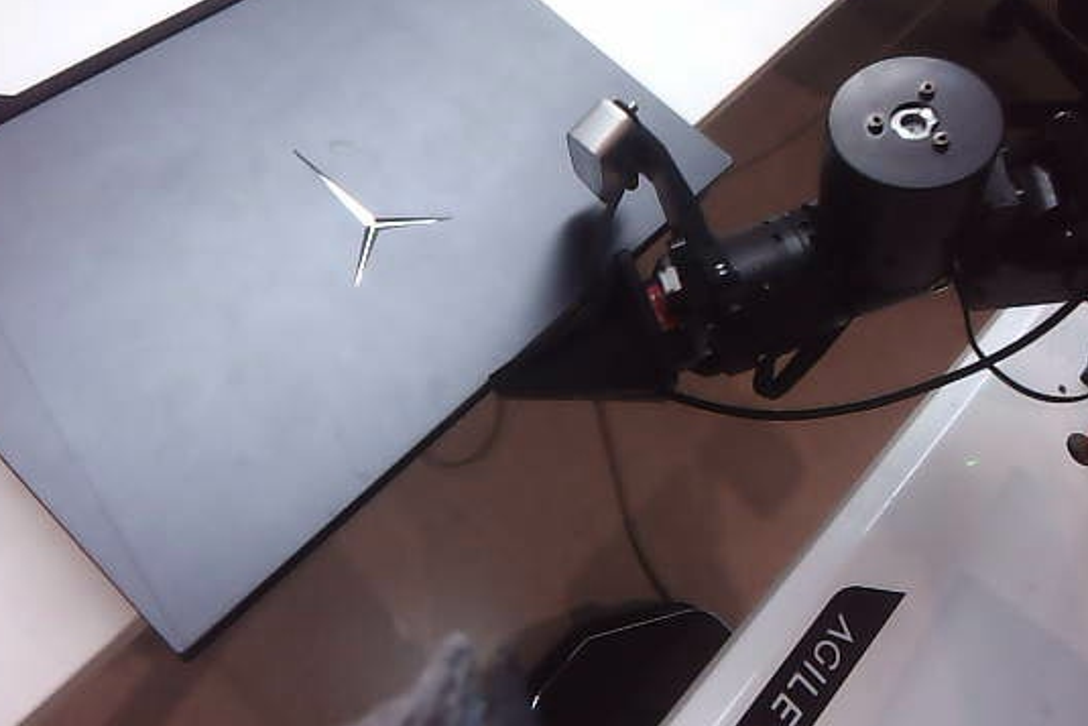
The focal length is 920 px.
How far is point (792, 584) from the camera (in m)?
0.464
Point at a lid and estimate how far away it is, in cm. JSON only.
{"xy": [173, 306], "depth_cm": 41.8}
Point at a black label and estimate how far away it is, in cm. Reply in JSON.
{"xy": [796, 702], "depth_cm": 43.6}
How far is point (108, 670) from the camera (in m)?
0.364
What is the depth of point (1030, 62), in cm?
183.0
